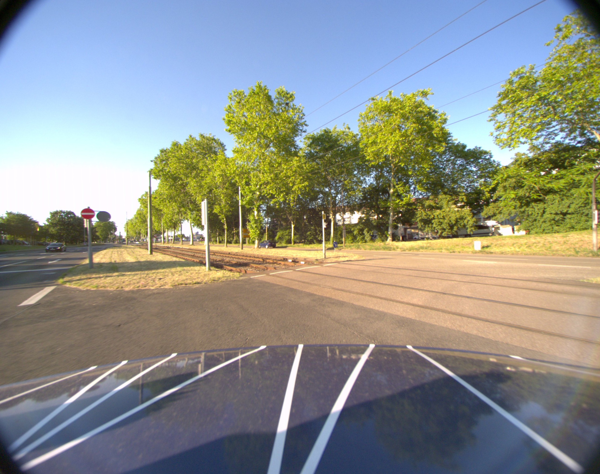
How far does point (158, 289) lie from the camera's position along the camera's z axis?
23.0 feet

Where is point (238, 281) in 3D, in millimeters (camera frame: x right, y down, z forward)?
(-2437, 1644, 8212)

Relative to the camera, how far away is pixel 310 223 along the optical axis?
2146 inches

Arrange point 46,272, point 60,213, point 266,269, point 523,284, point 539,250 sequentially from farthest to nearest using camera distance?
point 60,213 → point 539,250 → point 46,272 → point 266,269 → point 523,284

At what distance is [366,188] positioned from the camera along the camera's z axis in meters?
46.2

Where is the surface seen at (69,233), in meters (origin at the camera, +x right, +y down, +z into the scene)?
(-84.75, -2.21, 77.02)

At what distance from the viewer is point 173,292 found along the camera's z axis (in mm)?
6735

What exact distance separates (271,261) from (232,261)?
3599mm

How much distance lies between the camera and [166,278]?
864 cm

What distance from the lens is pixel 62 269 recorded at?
43.4ft

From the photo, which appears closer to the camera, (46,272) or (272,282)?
(272,282)

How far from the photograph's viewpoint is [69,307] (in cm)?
551

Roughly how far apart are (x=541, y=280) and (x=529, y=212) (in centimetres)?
2418

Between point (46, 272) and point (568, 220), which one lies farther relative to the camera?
point (568, 220)

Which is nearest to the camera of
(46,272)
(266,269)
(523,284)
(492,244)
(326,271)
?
(523,284)

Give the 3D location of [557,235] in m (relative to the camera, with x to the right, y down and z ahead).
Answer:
(23.21, -0.34, 19.11)

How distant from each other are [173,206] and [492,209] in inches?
2385

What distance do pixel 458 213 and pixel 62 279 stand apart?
35936 millimetres

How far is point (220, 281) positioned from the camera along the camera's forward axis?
7929 mm

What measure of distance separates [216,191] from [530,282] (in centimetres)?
3210

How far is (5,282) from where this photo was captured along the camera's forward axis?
9.26 metres

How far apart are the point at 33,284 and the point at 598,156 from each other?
41.4m

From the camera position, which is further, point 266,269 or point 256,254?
point 256,254
